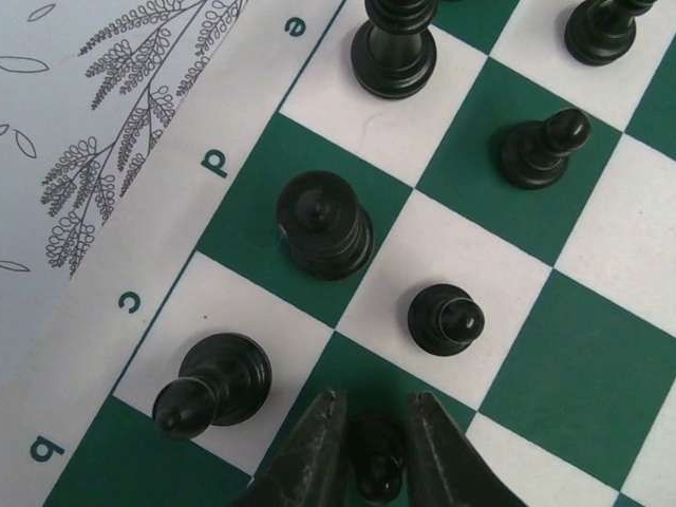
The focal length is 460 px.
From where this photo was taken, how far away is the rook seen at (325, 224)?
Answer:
6.7 centimeters.
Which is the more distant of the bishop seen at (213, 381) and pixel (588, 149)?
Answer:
Pixel (588, 149).
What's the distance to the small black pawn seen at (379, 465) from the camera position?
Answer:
9.1 centimeters.
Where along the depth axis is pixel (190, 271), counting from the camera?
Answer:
10.6 centimeters.
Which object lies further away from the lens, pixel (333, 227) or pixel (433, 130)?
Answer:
Pixel (433, 130).
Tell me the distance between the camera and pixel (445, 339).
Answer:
8.9 centimeters.
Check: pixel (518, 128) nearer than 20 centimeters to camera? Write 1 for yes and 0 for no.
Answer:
1
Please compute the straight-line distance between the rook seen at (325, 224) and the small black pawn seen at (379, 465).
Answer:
5.3 centimeters.
